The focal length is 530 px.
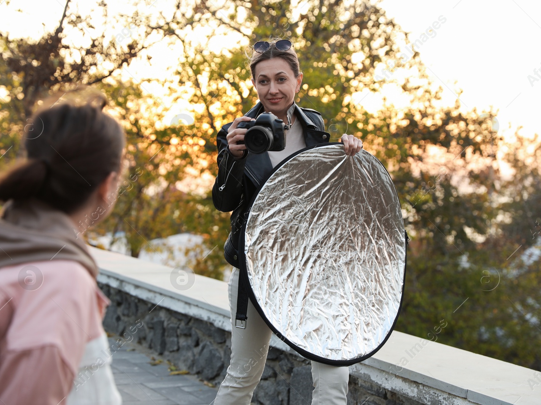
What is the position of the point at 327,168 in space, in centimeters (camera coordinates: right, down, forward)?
(25, -15, 238)

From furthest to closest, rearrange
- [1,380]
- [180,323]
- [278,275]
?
1. [180,323]
2. [278,275]
3. [1,380]

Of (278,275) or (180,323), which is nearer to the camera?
(278,275)

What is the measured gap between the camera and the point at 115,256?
5.68 metres

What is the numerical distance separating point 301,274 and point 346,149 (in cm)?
57

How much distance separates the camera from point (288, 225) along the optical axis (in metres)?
2.29

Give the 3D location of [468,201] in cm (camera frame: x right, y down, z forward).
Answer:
(414, -2, 1124)

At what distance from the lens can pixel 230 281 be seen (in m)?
2.24

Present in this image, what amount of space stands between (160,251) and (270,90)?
35.3 ft

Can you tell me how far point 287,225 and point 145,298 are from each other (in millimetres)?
2391

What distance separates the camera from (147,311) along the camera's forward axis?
4.35m

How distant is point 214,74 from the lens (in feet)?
26.4

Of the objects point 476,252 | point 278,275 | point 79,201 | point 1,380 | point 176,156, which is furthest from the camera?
point 476,252

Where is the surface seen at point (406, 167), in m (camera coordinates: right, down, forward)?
(2.64, -0.67, 10.43)

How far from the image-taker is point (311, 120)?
2409 millimetres

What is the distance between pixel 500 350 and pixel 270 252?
9917 millimetres

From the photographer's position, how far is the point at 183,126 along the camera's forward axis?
27.7 feet

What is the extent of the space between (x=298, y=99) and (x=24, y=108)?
198 inches

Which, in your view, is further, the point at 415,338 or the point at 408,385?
the point at 415,338

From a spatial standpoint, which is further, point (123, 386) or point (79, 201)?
point (123, 386)

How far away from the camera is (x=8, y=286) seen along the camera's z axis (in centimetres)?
96

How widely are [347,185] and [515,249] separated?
10214 mm

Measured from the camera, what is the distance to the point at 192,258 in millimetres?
12214
